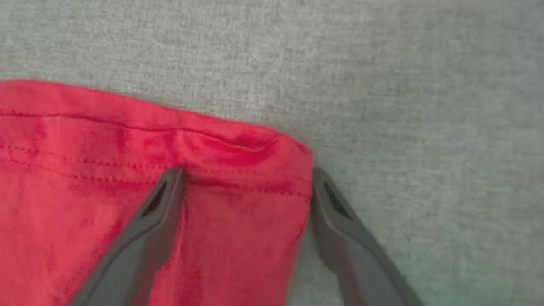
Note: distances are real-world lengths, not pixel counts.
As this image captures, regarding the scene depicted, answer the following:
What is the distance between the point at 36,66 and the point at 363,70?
0.142 meters

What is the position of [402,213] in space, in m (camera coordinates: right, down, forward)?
(0.046, 0.021, 0.113)

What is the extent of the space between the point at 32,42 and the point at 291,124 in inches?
4.92

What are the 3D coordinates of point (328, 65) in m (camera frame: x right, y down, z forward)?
(0.021, -0.034, 0.120)

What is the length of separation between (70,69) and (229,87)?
0.242ft

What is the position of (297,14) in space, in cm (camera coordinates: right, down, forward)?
(1.0, -5.4, 12.2)

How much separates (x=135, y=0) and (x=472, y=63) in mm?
135

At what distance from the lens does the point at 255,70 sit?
122mm

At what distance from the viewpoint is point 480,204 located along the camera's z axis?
0.111m

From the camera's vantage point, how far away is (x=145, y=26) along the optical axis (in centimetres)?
12.7

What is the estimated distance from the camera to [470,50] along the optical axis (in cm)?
11.4

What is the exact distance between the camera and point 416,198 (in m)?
0.114

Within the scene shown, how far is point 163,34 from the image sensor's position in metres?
0.126

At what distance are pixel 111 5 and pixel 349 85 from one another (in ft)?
0.352

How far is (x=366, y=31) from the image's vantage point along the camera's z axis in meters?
0.120

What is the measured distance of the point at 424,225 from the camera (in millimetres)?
113

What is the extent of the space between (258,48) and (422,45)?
6.1 cm

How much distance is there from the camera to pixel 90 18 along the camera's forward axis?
0.422ft
